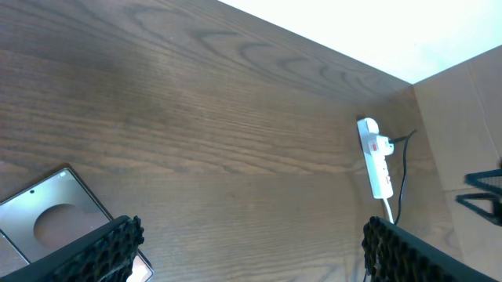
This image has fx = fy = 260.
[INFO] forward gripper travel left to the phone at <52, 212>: 5 inches
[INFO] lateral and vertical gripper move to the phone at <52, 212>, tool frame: 8 inches to the left, 5 inches down
